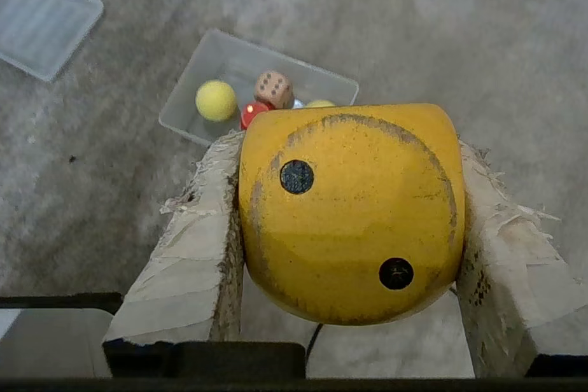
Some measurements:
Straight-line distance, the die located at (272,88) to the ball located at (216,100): 91 millimeters.
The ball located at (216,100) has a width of 64 millimeters.
